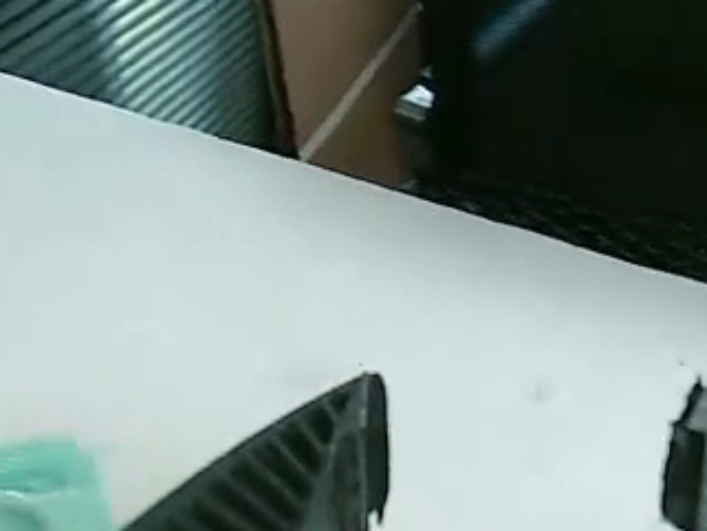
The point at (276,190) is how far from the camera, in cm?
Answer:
58.4cm
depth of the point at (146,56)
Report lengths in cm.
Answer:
126.4cm
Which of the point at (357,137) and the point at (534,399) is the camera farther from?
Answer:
the point at (357,137)
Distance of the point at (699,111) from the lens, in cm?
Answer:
61.9cm
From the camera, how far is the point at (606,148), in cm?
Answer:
69.1cm
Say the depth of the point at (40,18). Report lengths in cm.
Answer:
109.6cm
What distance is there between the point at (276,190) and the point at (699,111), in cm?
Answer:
27.5cm
